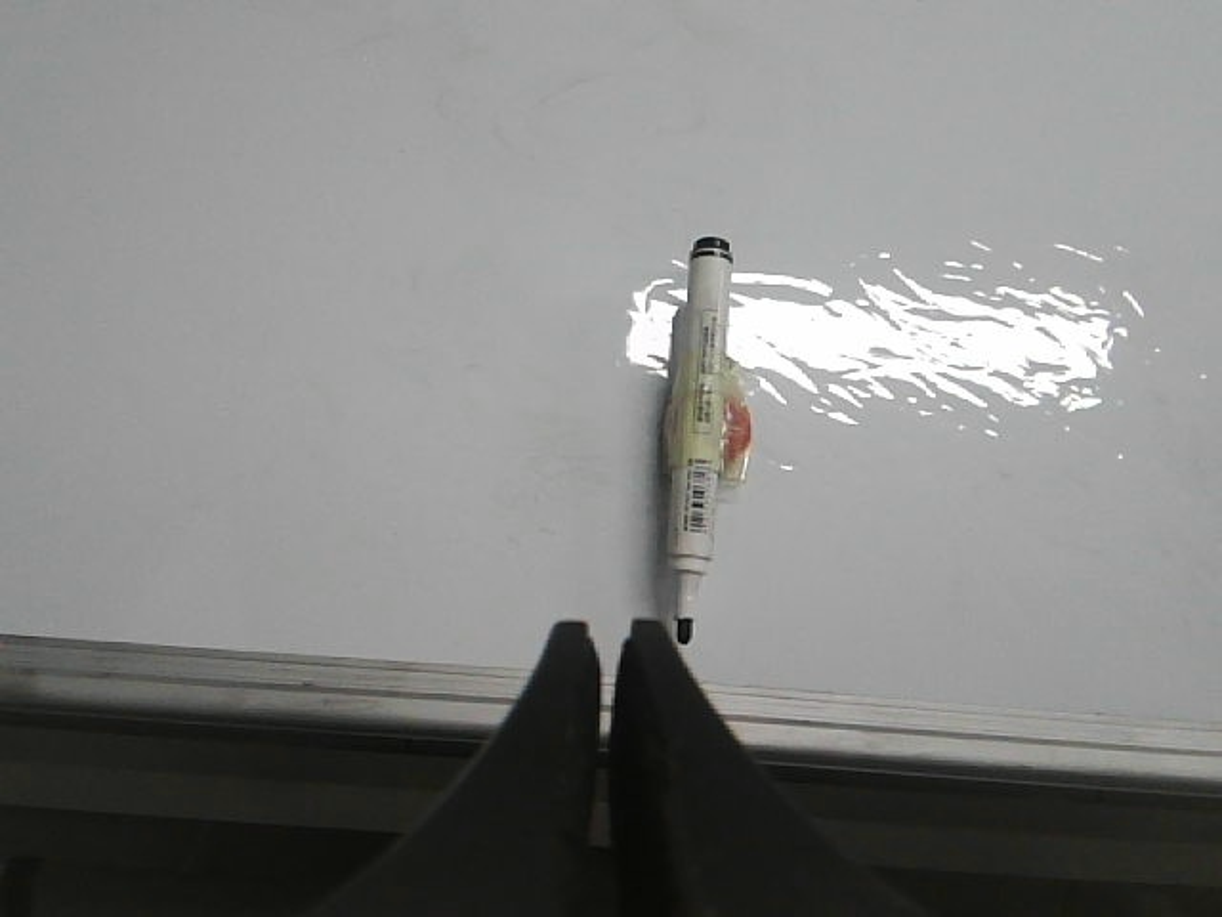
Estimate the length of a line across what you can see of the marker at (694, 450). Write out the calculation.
True span ≈ 13.5 cm
Opposite edges: (686, 643), (704, 238)
Span in the image = √((704 − 686)² + (643 − 238)²) = 405 px
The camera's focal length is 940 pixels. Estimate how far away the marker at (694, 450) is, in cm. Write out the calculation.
Distance = focal length × true span ÷ span in the image = 940 × 13.5 ÷ 405 = 31.3 cm
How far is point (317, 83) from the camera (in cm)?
36.8
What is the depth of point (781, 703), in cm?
29.8
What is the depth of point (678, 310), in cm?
34.6
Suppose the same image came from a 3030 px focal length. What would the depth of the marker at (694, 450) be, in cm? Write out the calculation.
Distance = focal length × true span ÷ span in the image = 3030 × 13.5 ÷ 405 = 101.0 cm
